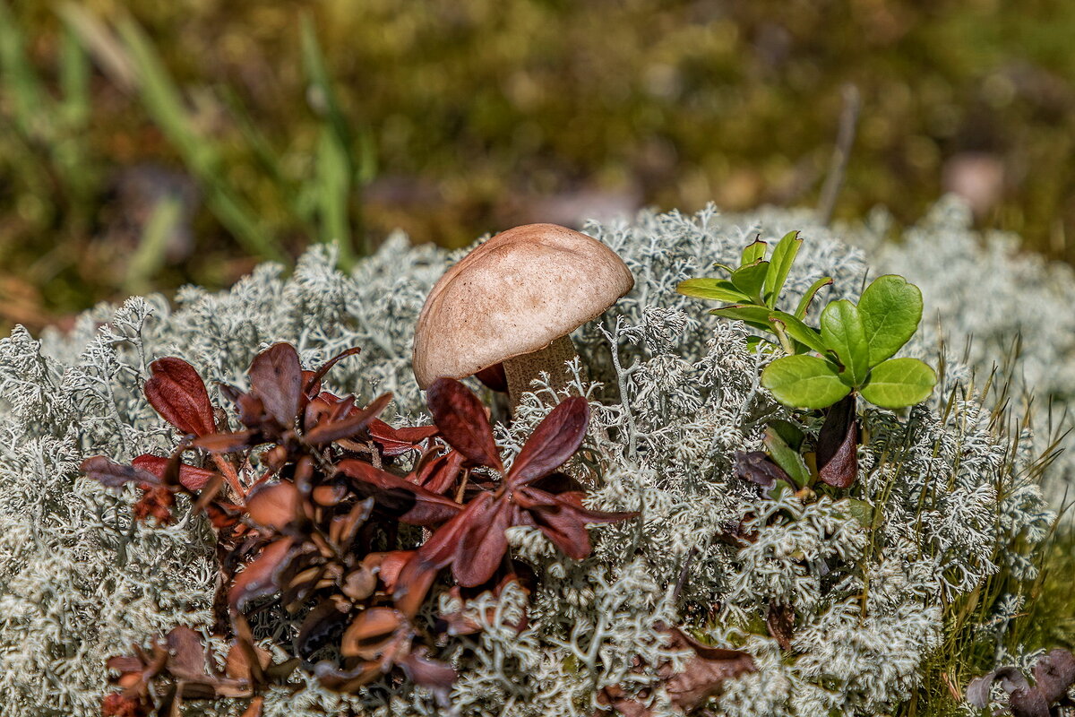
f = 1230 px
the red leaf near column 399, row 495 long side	2.1 centimetres
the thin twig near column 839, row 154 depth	36.9 centimetres
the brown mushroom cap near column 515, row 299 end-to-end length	4.0 centimetres
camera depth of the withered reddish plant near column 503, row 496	21.1 centimetres
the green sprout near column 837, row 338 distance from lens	21.5 centimetres
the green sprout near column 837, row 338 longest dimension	4.8 centimetres
